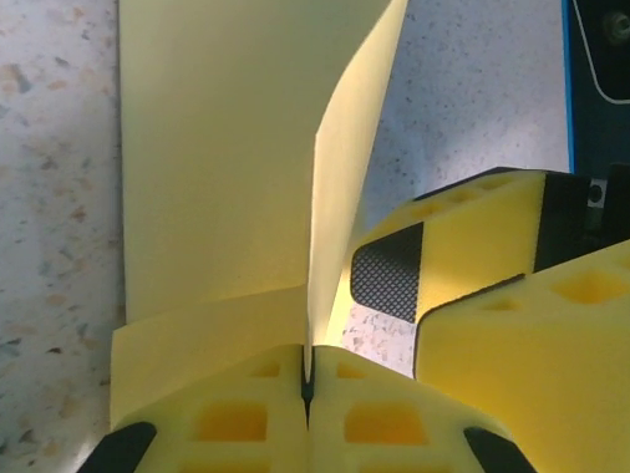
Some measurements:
The gap from the gripper tips to the sheet at (216, 120) is around 5.7 centimeters.
